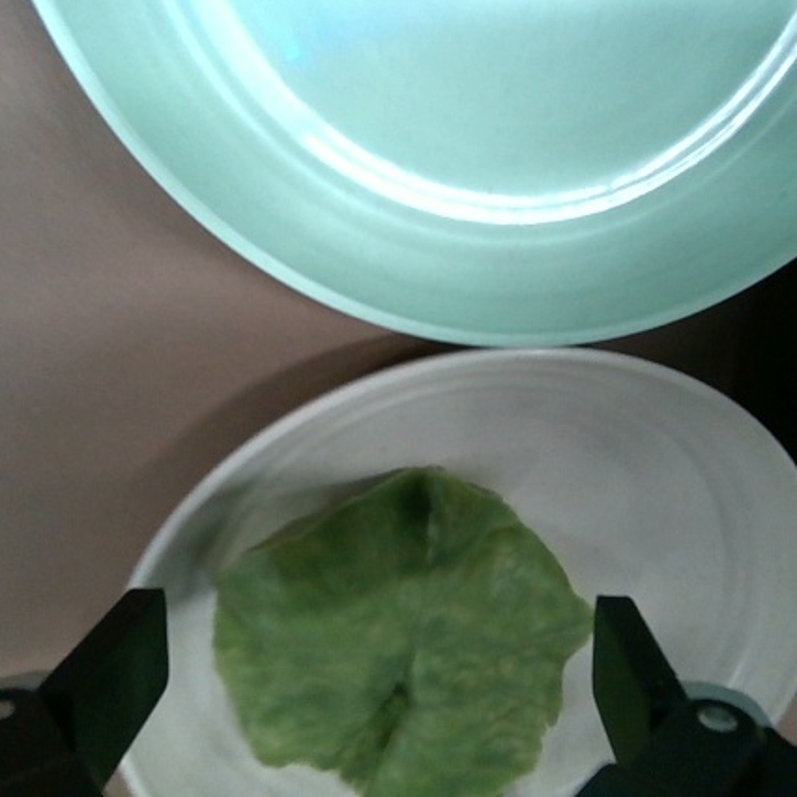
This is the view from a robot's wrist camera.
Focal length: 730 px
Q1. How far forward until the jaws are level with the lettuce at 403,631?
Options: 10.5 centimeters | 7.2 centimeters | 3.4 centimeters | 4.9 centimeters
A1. 3.4 centimeters

